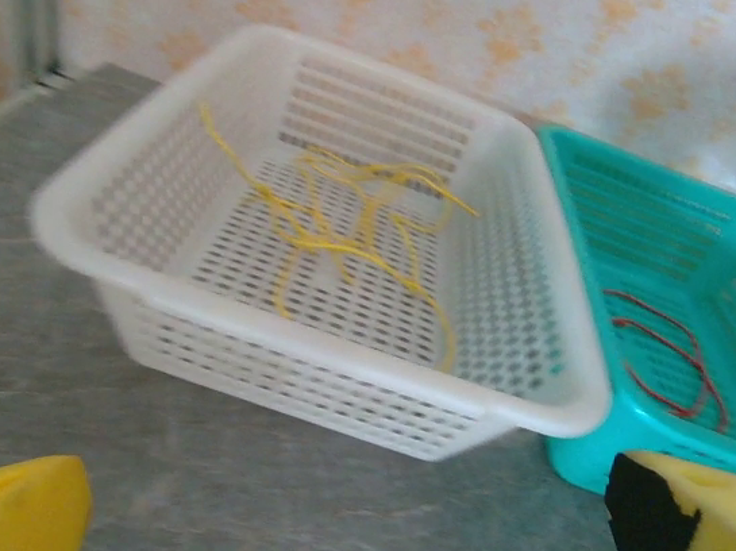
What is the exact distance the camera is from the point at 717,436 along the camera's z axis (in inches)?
9.69

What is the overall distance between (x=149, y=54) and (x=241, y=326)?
17.51 inches

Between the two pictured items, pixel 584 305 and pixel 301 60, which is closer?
pixel 584 305

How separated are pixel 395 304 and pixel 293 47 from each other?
0.242m

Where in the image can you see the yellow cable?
(345, 237)

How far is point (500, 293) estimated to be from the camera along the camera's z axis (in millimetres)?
357

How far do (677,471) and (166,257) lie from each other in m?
0.300

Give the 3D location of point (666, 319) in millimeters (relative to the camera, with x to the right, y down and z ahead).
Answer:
(283, 42, 518)

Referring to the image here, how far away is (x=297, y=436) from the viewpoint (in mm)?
292

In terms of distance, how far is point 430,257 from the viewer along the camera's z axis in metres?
0.456

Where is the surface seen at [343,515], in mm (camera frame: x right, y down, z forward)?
(-13, 123, 268)

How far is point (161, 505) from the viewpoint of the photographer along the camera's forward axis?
0.789 ft

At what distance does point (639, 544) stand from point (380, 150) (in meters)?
0.443

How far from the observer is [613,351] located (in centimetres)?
26.9

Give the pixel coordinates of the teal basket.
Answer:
(567, 466)

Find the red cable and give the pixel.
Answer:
(677,342)

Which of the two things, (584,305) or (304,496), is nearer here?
(304,496)

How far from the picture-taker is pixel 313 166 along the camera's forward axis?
0.493m

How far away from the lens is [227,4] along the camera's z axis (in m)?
0.492

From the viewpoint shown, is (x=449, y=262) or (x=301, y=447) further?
(x=449, y=262)
